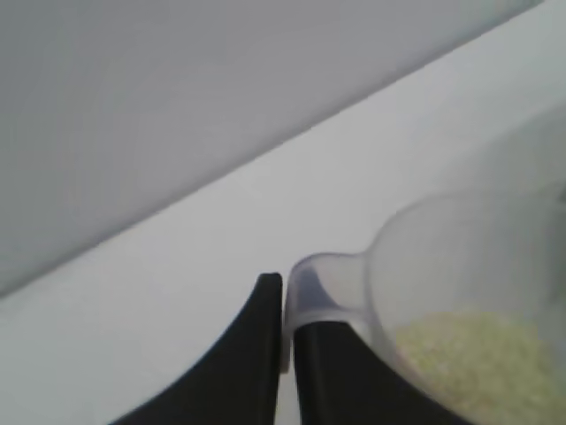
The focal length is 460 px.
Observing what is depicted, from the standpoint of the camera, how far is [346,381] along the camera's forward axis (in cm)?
7.2

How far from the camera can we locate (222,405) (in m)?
0.064

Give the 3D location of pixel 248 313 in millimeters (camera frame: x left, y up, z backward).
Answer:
(8, -24, -96)

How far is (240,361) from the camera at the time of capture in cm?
7.8

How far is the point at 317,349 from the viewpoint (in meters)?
0.083

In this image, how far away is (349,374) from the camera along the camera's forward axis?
0.244 feet

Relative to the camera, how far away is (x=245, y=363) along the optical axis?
78mm

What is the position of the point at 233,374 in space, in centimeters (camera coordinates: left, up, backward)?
(0.9, -2.8, -7.4)

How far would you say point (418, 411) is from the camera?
6.3 cm

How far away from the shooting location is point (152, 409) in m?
0.063

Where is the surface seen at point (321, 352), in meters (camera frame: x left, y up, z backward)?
(-0.006, -0.027, -0.081)

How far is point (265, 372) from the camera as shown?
0.246ft
